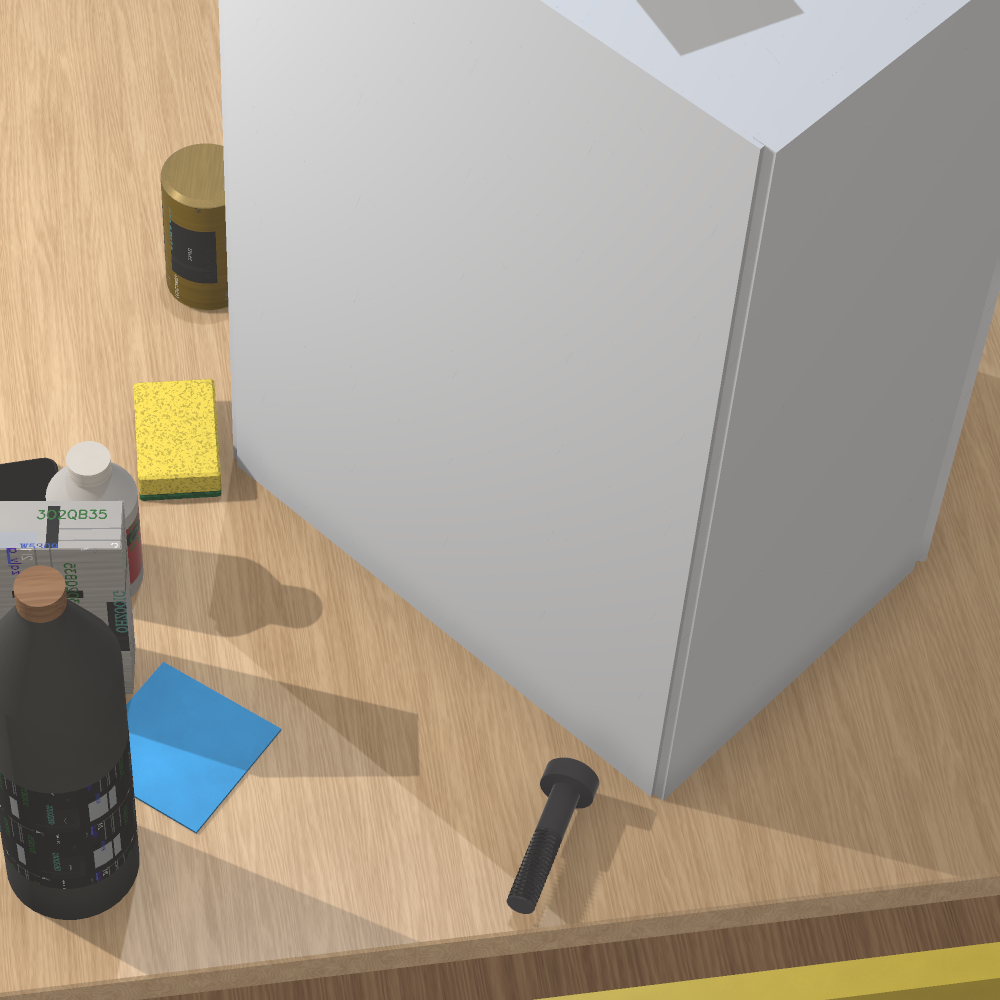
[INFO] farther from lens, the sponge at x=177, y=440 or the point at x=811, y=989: the sponge at x=177, y=440
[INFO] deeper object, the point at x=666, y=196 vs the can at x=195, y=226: the can at x=195, y=226
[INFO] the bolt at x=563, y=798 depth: 1.99 meters
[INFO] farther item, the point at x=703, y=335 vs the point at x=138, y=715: the point at x=138, y=715
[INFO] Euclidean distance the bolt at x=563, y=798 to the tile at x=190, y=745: 0.26 meters
